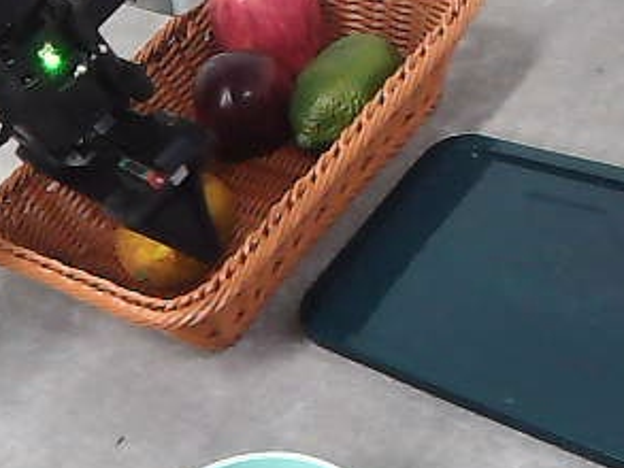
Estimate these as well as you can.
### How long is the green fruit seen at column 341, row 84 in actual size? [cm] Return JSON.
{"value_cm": 7.4}

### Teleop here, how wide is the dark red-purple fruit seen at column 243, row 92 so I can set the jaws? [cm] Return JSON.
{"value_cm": 5.5}

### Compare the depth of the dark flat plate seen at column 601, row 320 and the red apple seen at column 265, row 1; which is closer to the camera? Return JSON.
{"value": "dark flat plate"}

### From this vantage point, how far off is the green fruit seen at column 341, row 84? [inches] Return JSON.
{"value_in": 21.0}

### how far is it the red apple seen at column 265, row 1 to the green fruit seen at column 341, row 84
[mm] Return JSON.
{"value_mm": 87}

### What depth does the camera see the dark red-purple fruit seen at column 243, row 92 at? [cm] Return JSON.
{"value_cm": 55.2}

